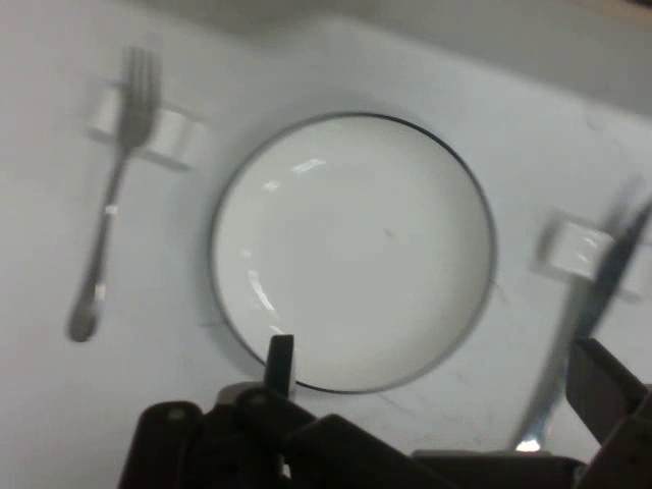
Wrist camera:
Estimate the distance from the camera to pixel (241, 378). Give it in cm. A rough figure will do.
=> Roughly 42 cm.
Along the viewing direction, how far away is pixel (391, 206) in cm? A rough figure will do.
=> Its depth is about 42 cm.
How far off is pixel (629, 84) from whoever took this picture in cm? A rough figure will do.
=> Roughly 41 cm from the viewpoint.
From where the camera sits, does pixel (181, 260) lie nearer than pixel (173, 412)?
=> no
How much is the distance from pixel (391, 206) to pixel (66, 349) in cm? A rough figure will do.
=> roughly 24 cm
Estimate the distance that separates pixel (241, 378) and pixel (173, 412). Give it in cm. A rough figure will do.
=> Estimated: 31 cm.
how far is pixel (181, 260) from pixel (428, 221) in real life
Give it in cm. A rough figure will do.
=> approx 17 cm
How far does the camera sit from pixel (428, 221) in cm? A rough figure will do.
=> The camera is 41 cm from pixel (428, 221).
